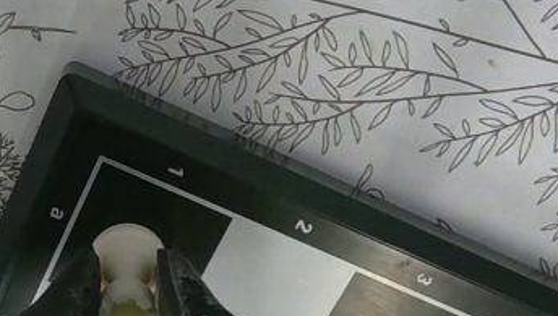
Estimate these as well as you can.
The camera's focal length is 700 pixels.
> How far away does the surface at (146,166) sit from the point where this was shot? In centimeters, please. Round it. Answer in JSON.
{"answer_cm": 15}
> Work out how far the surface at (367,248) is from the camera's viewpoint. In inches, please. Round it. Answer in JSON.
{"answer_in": 7}
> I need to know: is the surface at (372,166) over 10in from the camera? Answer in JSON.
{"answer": false}
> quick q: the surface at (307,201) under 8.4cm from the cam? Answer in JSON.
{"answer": false}
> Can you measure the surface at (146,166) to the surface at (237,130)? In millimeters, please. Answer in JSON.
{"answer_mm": 27}
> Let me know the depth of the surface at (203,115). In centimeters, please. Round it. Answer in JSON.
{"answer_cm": 17}
